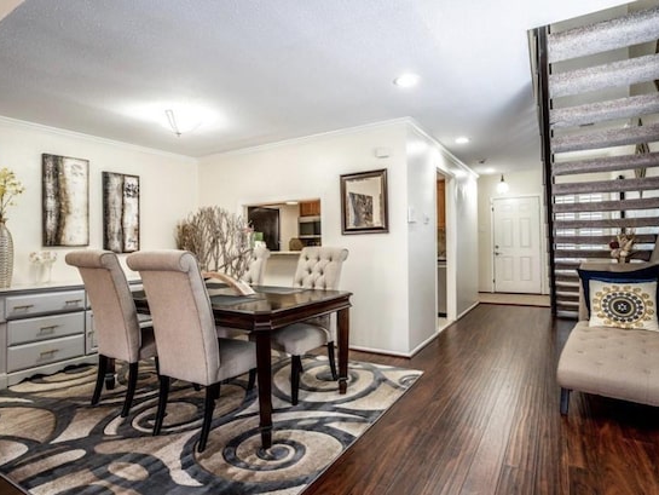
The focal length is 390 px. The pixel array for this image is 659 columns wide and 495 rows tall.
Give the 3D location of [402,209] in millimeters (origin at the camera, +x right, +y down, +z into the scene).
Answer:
(714, -369, 3800)

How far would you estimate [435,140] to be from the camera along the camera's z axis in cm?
452

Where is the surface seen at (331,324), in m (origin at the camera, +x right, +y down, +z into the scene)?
(0.02, 0.65, 3.25)

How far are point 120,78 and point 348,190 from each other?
7.22ft

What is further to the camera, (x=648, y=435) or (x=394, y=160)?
(x=394, y=160)

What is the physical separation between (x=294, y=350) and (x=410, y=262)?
175 centimetres

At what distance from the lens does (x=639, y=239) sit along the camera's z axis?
416 centimetres

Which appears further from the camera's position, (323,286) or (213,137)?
(213,137)

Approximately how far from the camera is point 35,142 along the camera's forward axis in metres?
3.81

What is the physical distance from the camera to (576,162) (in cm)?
356

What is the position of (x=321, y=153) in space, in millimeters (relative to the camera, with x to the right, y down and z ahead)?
(-90, -1035, 4260)

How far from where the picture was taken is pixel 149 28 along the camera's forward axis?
2.15 m

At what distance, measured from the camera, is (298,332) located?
267cm

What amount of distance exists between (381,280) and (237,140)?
2279 mm

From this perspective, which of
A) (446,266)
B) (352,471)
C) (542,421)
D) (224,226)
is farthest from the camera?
(446,266)

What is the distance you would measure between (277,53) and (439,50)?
101cm

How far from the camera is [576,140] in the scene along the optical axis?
10.8 feet

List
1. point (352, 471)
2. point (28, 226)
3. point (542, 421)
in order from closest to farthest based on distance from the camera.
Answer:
point (352, 471) < point (542, 421) < point (28, 226)

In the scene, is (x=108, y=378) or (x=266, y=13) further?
(x=108, y=378)

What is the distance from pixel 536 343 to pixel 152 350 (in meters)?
3.81

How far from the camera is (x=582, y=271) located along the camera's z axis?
3391mm

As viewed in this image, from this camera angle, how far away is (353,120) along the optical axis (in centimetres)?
377

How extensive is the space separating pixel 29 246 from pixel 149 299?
2456 mm
